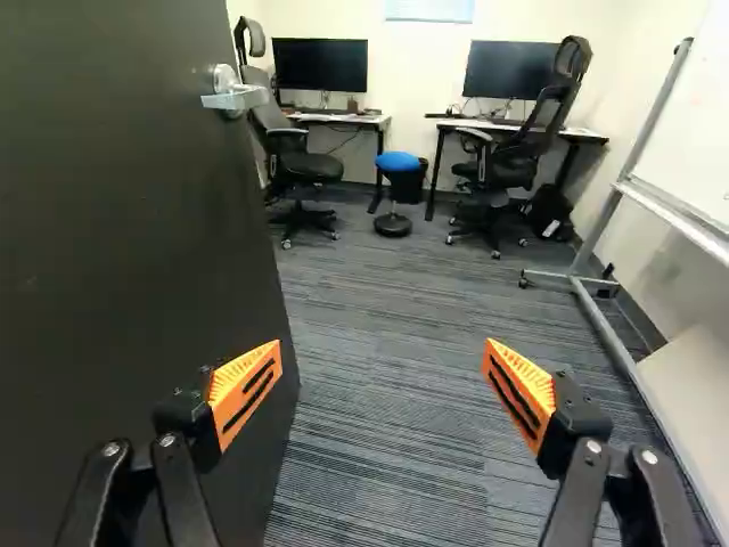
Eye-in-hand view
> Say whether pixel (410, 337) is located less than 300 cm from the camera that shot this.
yes
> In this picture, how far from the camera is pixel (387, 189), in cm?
294.7 cm
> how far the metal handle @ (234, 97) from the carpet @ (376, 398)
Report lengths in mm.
1031 mm
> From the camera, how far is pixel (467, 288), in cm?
168.7 cm
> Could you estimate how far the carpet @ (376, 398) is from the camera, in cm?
109.1 cm
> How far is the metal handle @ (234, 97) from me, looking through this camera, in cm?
40.5 cm
